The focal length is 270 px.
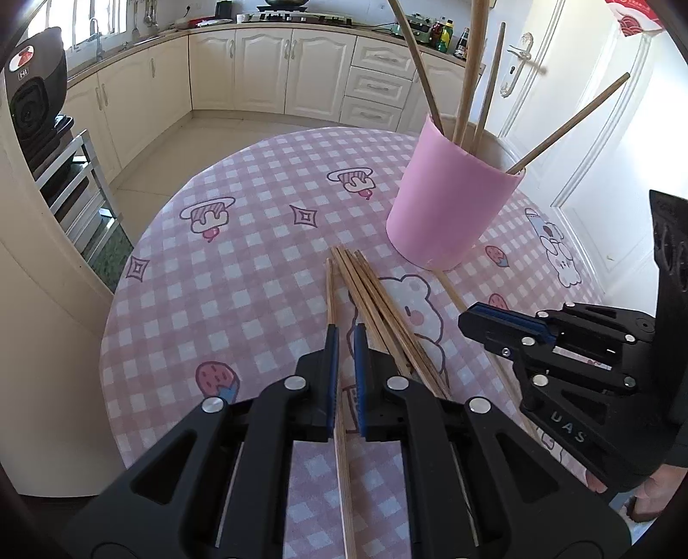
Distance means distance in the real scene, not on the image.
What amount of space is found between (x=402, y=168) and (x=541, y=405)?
0.943 ft

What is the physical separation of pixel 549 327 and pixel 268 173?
0.27 metres

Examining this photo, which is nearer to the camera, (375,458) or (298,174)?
(375,458)

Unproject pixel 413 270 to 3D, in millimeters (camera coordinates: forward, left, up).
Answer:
(215, -55, -4)

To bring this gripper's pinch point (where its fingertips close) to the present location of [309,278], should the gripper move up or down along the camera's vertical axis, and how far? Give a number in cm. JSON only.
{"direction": "up", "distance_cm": 2.5}

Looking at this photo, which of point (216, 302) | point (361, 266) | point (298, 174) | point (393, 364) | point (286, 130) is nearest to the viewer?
point (393, 364)

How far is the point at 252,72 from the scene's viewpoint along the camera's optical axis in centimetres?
137.0

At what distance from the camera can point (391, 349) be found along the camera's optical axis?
0.546 ft

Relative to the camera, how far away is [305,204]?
23.6 centimetres

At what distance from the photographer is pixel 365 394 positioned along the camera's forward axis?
7.6cm

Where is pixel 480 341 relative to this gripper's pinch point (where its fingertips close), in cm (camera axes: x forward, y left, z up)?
(0.2, -7.6, -0.9)

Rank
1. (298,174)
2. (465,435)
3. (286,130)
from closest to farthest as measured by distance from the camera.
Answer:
(465,435) → (298,174) → (286,130)

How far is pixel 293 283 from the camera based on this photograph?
18.8 cm

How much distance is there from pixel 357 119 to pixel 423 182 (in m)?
1.74

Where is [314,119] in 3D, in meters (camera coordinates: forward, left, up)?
(1.667, 0.227, 1.026)

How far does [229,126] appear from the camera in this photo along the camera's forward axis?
1.57 m

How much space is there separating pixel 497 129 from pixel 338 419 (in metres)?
0.85

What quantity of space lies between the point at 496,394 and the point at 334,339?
0.485 feet

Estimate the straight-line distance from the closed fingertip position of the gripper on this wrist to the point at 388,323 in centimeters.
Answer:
5.6

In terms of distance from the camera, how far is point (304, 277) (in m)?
0.19

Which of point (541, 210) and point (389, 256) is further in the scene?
point (541, 210)

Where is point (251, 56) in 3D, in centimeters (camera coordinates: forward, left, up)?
(126.6, 62.2, 136.8)

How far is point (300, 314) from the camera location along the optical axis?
175mm

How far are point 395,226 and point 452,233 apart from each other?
0.166 ft

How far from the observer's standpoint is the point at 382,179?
0.28 meters

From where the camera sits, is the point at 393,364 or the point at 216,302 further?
the point at 216,302

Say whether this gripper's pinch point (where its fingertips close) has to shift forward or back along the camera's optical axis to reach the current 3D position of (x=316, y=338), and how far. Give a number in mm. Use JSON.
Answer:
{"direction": "forward", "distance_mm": 37}
